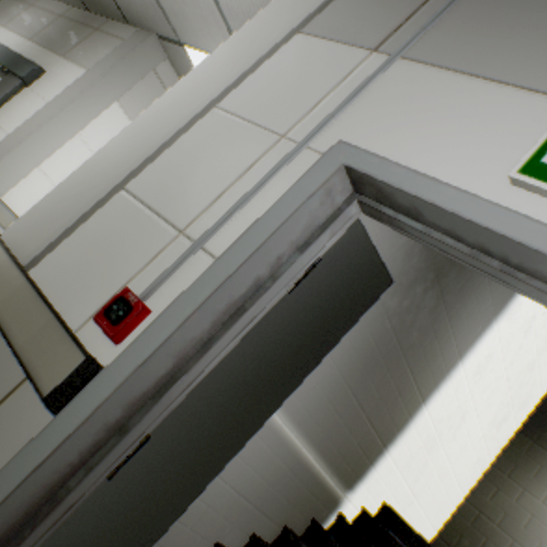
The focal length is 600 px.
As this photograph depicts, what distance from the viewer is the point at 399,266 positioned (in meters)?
4.01

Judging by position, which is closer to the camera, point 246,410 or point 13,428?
point 13,428

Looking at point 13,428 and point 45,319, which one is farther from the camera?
point 45,319

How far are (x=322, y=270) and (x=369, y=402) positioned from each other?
2.76 m

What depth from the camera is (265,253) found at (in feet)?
5.97

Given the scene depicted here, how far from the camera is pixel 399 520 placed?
550 cm

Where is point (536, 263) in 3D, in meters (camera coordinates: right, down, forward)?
(0.64, -0.03, 1.51)

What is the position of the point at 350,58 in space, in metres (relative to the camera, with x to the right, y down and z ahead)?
(0.29, -0.82, 2.21)

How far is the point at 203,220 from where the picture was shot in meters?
1.98

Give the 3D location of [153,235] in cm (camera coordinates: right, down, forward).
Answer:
(-42, -14, 202)

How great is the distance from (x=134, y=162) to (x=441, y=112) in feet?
3.76

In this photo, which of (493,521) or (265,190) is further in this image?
(493,521)

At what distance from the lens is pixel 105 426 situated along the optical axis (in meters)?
1.71

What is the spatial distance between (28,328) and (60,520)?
1.87ft

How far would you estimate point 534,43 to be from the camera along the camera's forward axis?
1907 mm

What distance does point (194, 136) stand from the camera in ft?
7.46

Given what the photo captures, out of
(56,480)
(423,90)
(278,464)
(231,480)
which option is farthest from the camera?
(278,464)

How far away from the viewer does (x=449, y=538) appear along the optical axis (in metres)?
7.00

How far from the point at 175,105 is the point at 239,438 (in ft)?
4.35

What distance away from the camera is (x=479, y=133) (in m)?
1.77

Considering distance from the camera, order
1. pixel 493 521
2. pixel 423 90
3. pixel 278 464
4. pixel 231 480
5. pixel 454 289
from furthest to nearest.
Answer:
pixel 493 521
pixel 454 289
pixel 278 464
pixel 231 480
pixel 423 90

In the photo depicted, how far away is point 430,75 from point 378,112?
0.22 m

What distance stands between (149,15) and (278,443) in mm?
3920
